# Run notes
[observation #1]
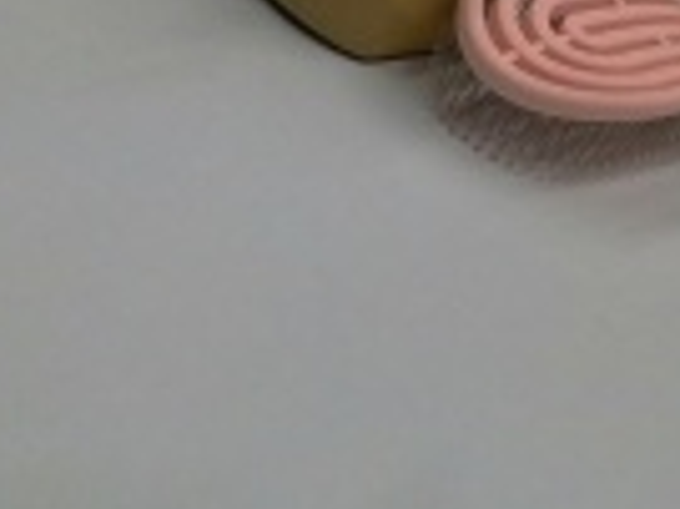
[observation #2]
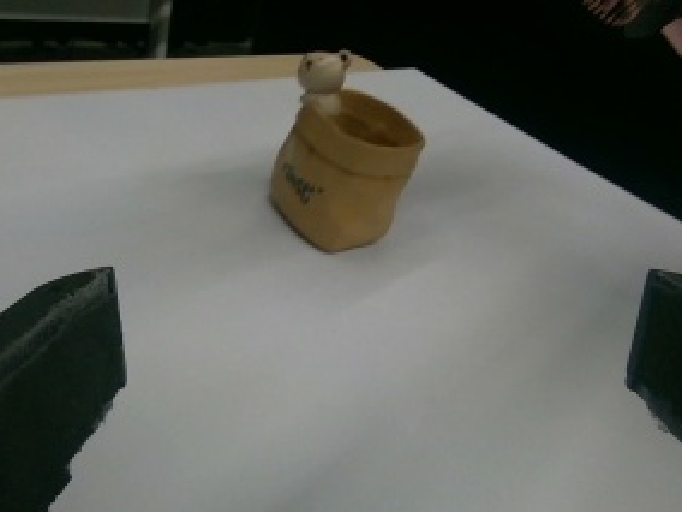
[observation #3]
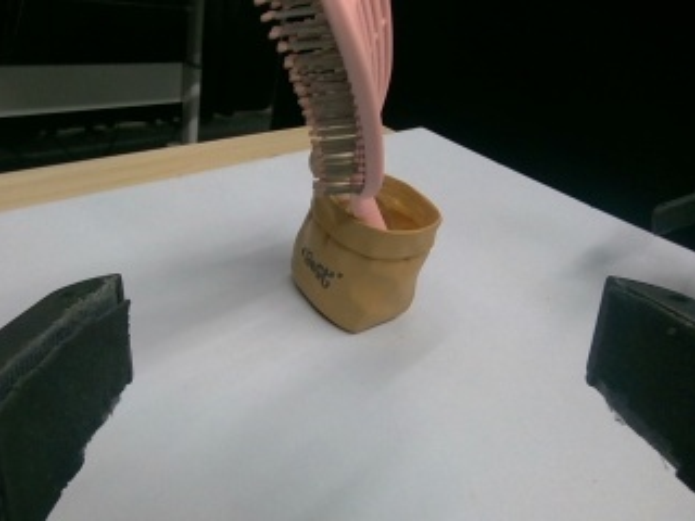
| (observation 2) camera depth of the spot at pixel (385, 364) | 27.0 cm |
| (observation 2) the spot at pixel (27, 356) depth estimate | 6.3 cm |
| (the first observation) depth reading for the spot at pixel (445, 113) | 32.4 cm |
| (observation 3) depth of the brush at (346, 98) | 16.9 cm |
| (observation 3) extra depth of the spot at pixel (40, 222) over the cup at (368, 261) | 4.6 cm |
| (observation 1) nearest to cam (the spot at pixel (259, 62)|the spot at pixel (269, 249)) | the spot at pixel (269, 249) |
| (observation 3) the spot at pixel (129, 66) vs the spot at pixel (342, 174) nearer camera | the spot at pixel (342, 174) |
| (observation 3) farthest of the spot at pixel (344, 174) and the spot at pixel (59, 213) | the spot at pixel (59, 213) |
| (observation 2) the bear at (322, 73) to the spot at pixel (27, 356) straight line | 25.8 cm |
